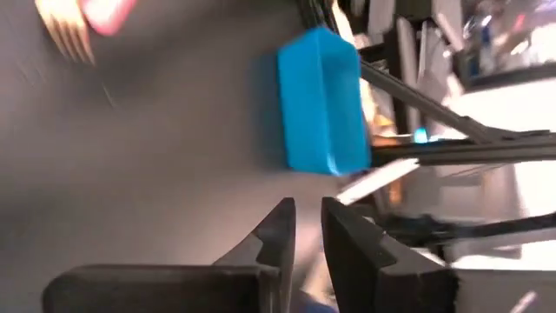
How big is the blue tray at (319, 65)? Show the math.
Physical size ≈ 17.3 cm
Edges: (314, 29), (331, 174)
Size in pixels = √((331 - 314)² + (174 - 29)²) = 146 px
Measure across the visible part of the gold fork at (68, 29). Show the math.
Physical size ≈ 2.3 cm
Edges: (51, 36), (86, 24)
Size in pixels = √((86 - 51)² + (36 - 24)²) = 37 px
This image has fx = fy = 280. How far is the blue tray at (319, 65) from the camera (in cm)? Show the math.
Distance = focal length · physical size / size in pixels = 280 · 17.3 / 146 = 33.2 cm
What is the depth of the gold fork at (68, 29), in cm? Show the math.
Distance = focal length · physical size / size in pixels = 280 · 2.3 / 37 = 17.4 cm
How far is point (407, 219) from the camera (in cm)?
68.5
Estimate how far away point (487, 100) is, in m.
2.31
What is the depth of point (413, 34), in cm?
72.6
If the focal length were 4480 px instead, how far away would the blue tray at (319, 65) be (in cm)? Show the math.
Distance = focal length · physical size / size in pixels = 4480 · 17.3 / 146 = 530.8 cm
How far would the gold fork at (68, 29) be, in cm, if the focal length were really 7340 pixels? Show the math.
Distance = focal length · physical size / size in pixels = 7340 · 2.3 / 37 = 456.3 cm
